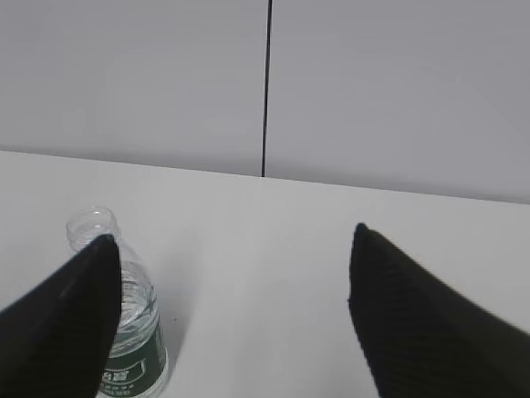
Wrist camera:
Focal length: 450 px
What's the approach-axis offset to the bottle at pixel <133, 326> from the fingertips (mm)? Looks like 131 mm.
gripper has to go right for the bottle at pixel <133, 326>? Nope.
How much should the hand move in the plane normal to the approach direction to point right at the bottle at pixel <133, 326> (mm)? It's 66 mm left and 151 mm down.
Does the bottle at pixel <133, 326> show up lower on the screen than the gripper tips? Yep.
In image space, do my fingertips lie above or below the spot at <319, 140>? In the photo, the fingertips are below the spot at <319, 140>.
